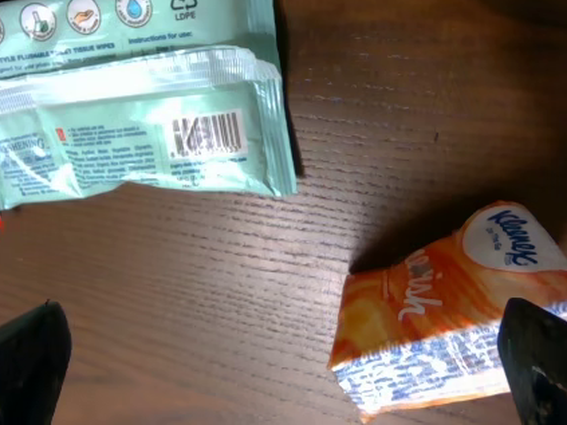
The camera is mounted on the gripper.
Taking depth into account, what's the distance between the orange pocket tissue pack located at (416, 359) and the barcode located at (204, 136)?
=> It's about 97 mm.
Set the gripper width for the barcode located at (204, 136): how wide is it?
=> Best guess: 15 mm.
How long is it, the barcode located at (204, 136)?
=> 28 mm.
